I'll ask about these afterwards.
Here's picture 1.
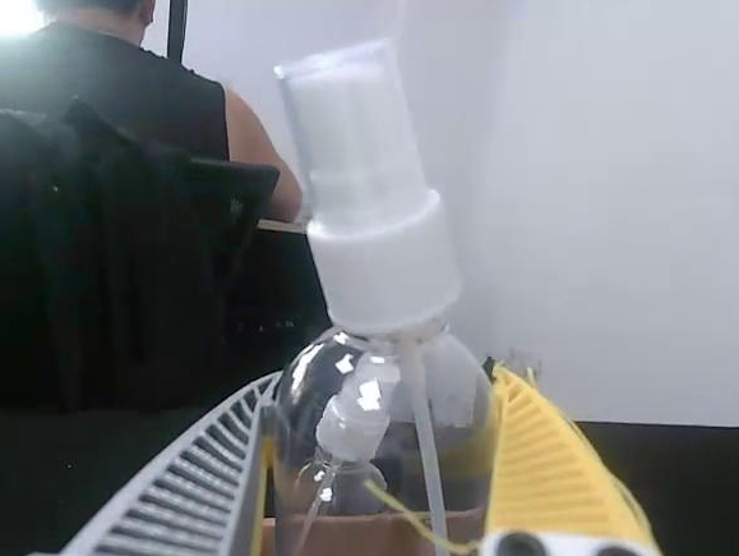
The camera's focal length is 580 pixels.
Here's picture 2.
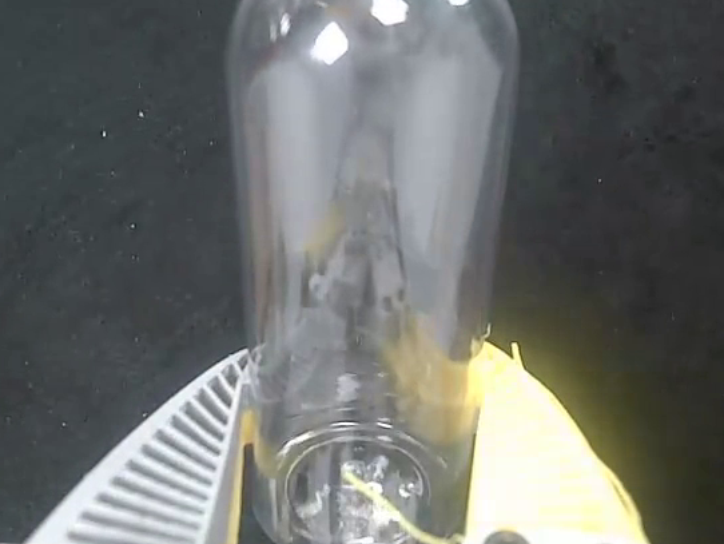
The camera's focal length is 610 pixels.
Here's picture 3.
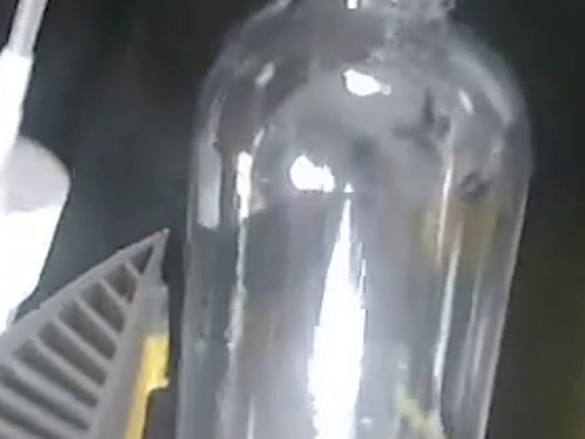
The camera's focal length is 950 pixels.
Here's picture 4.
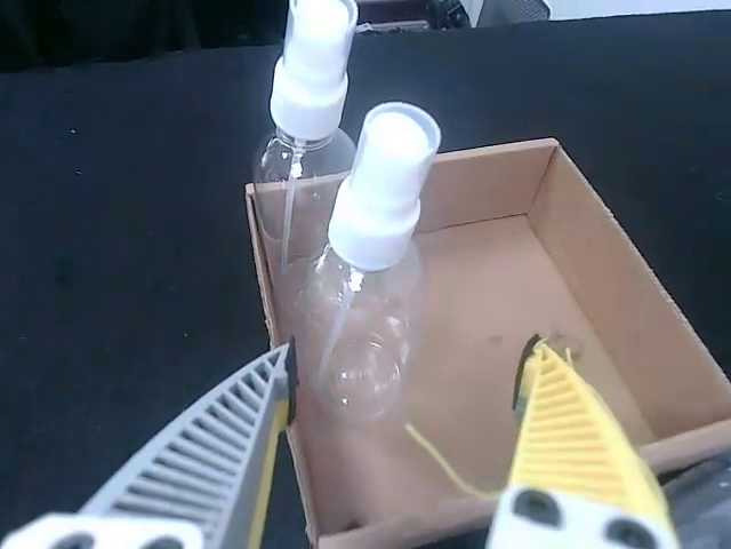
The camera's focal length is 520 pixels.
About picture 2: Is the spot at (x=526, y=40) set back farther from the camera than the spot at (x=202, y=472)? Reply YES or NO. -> YES.
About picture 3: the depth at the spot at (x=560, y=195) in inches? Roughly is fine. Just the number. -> 6
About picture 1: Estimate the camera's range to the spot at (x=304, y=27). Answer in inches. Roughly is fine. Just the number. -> 63
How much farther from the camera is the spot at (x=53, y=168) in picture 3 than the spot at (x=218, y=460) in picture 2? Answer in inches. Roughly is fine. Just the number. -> 2
